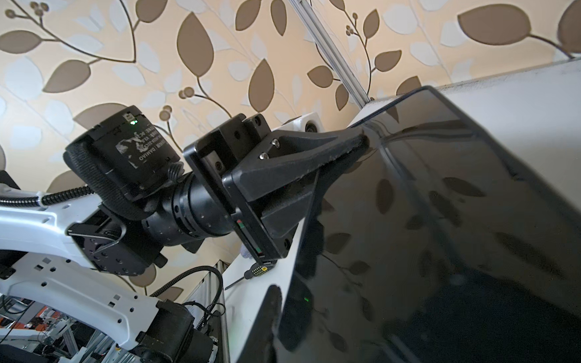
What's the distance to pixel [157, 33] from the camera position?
58.9 centimetres or so.
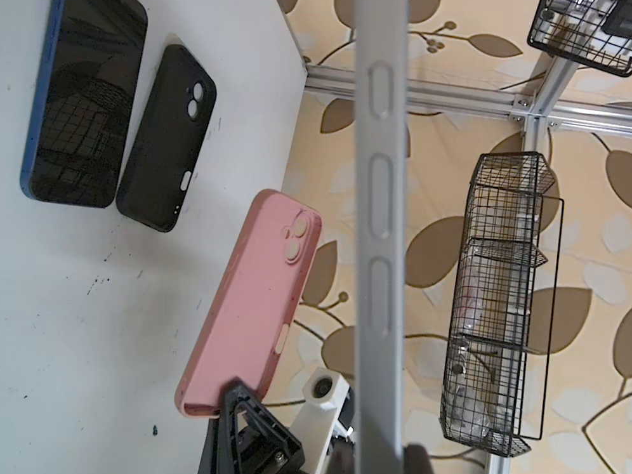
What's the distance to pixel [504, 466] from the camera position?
59.0 centimetres or so.
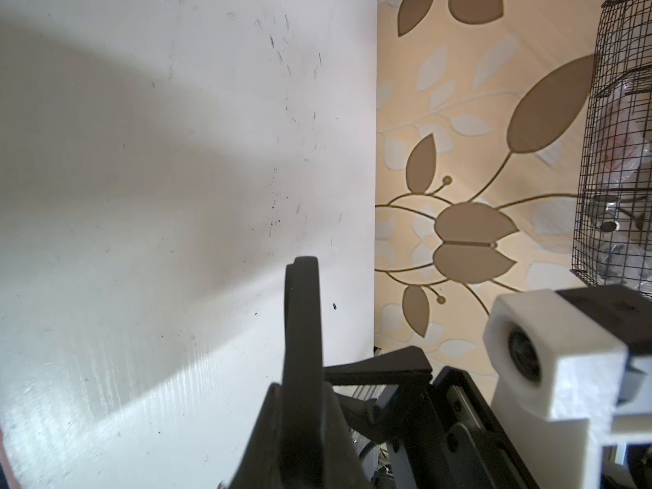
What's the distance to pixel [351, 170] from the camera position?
44.5 centimetres or so.
